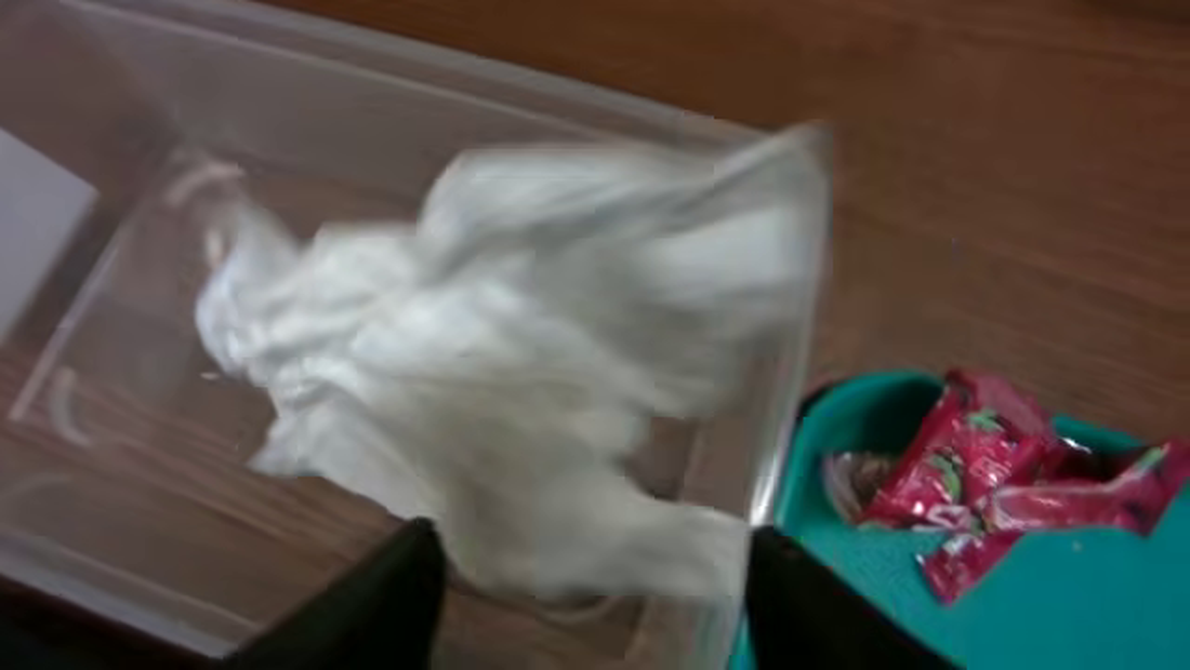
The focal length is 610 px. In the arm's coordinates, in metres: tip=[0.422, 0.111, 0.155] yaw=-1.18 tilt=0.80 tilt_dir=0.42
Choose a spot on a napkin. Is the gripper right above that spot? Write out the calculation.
Napkin: at (502, 373)
Where the gripper would land: (604, 551)
Error right in the picture ≈ -0.040 m
Error up in the picture ≈ 0.066 m
Picture right, in the arm's axes = (cos(yaw), sin(yaw)) = (cos(-1.18), sin(-1.18)) = (0.381, -0.925)
Picture up, in the arm's axes = (-sin(yaw), cos(yaw)) = (0.925, 0.381)
Move = error right * picture right + error up * picture up = -0.040 * (0.381, -0.925) + 0.066 * (0.925, 0.381) = (0.046, 0.062) m
Goal = tip + move = (0.422, 0.111) + (0.046, 0.062) = (0.468, 0.173) m
Distance to move = sqrt(0.046^2 + 0.062^2) = 0.077 m
Lined up (within 0.02 m)? 0.077 >= 0.02, so no
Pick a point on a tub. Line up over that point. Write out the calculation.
Tub: at (129, 428)
Where the gripper would land: (604, 551)
Error right in the picture ≈ -0.217 m
Error up in the picture ≈ 0.049 m
Picture right, in the arm's axes = (cos(yaw), sin(yaw)) = (cos(-1.18), sin(-1.18)) = (0.381, -0.925)
Picture up, in the arm's axes = (-sin(yaw), cos(yaw)) = (0.925, 0.381)
Move = error right * picture right + error up * picture up = -0.217 * (0.381, -0.925) + 0.049 * (0.925, 0.381) = (-0.037, 0.219) m
Goal = tip + move = (0.422, 0.111) + (-0.037, 0.219) = (0.385, 0.330) m
Distance to move = sqrt((-0.037)^2 + 0.219^2) = 0.222 m
Lined up already (within 0.02 m)? 0.222 >= 0.02, so no
